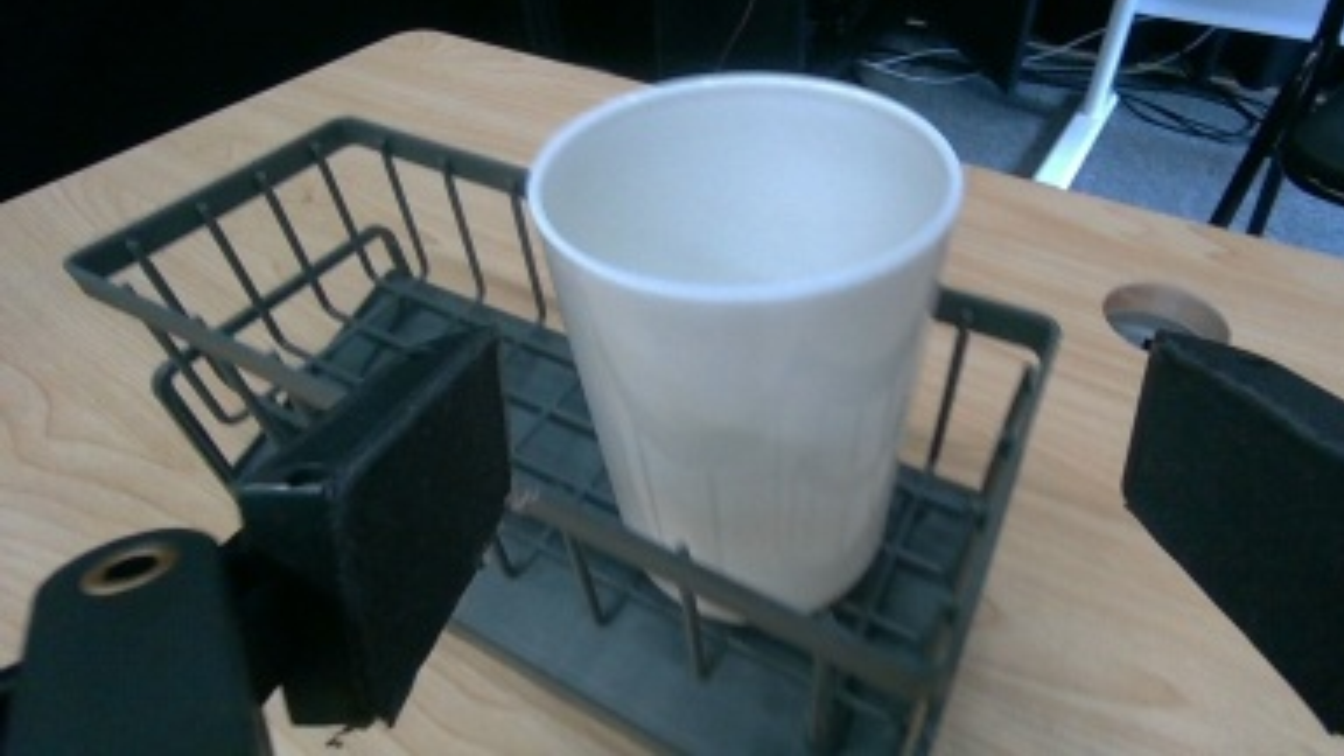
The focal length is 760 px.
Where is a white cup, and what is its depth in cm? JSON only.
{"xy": [754, 320], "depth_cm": 10.5}
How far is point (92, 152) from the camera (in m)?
1.014
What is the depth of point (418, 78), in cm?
51.5
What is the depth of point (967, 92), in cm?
178.9
